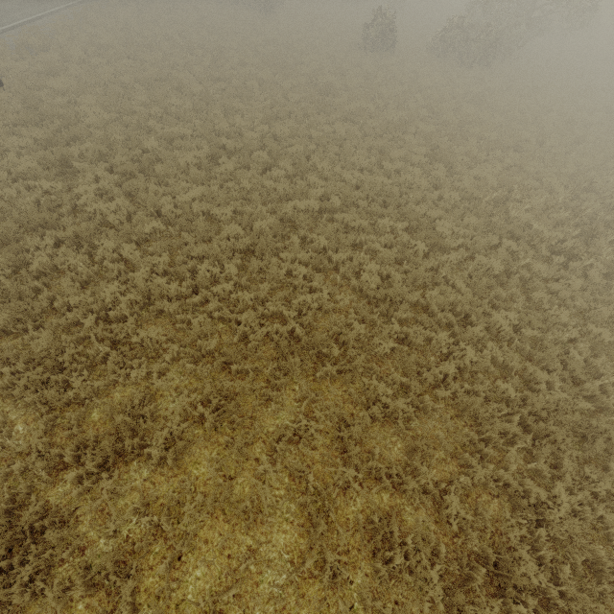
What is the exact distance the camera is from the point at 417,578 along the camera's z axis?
4.86 metres

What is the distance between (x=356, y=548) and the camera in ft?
16.7

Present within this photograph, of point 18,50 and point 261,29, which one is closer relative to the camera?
point 18,50

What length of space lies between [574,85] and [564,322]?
28.1 metres

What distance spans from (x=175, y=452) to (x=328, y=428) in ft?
9.14

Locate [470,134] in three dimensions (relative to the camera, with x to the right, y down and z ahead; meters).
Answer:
(8.40, -8.84, 15.77)

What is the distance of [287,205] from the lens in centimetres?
1000

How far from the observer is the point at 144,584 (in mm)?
4555

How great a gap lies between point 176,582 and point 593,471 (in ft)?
25.2

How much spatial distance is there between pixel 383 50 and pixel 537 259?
2428cm

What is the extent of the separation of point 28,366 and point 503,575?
9381mm

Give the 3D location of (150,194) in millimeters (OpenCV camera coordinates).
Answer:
(-4762, -3422, 9320)

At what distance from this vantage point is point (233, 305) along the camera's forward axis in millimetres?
7934

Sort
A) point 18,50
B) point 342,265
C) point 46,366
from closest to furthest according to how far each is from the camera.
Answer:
point 46,366
point 342,265
point 18,50

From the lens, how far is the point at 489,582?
5016 mm

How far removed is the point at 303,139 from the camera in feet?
42.9

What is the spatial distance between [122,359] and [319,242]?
600 centimetres

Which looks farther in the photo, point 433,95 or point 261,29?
point 261,29

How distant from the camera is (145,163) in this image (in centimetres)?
1075

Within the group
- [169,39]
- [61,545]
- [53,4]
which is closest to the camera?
[61,545]

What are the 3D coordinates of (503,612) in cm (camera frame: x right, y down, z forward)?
(307, 478, 480)

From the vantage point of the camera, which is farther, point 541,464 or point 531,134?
point 531,134
